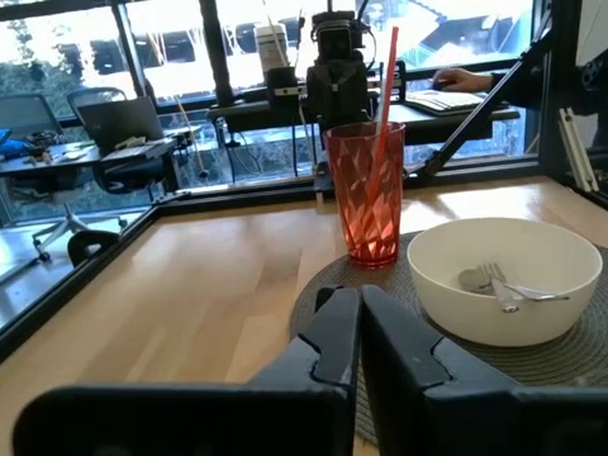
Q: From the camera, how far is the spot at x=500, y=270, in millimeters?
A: approx. 406 mm
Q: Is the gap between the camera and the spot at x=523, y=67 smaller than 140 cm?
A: yes
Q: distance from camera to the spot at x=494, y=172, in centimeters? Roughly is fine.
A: approx. 71 cm
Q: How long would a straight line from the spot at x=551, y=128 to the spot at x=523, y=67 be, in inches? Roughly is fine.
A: approx. 4 in
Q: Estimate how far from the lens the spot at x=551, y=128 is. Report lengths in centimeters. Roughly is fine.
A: approx. 66 cm
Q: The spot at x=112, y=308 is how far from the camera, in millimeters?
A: approx. 480 mm
